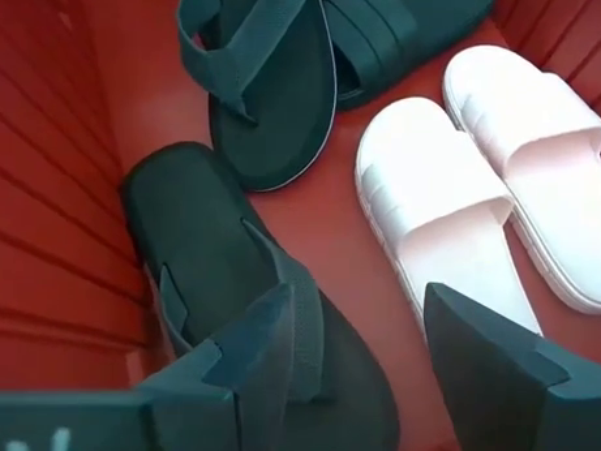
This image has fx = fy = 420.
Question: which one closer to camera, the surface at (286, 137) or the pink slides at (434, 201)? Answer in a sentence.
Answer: Measured from the camera, the closer of the surface at (286, 137) and the pink slides at (434, 201) is the pink slides at (434, 201).

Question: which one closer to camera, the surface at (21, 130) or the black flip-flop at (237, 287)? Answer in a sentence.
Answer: Measured from the camera, the closer of the surface at (21, 130) and the black flip-flop at (237, 287) is the surface at (21, 130).

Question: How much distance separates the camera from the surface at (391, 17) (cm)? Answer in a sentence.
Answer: From the viewpoint of this photo, the surface at (391, 17) is 36.0cm away.

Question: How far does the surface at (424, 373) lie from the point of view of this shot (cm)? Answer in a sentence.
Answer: From the viewpoint of this photo, the surface at (424, 373) is 31.3cm away.

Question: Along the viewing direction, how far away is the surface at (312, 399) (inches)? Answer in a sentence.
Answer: In this image, the depth of the surface at (312, 399) is roughly 11.3in.

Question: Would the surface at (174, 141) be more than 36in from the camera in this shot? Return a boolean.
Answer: false

